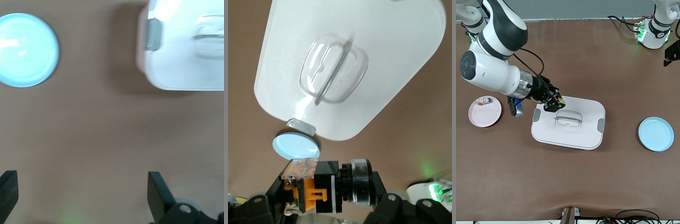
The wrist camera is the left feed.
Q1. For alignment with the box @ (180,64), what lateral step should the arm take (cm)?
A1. The left/right displacement of the box @ (180,64) relative to the tool tip is 19.8cm to the right.

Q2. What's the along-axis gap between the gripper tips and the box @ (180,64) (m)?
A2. The box @ (180,64) lies ahead of the gripper tips, along the gripper axis, by 0.341m.

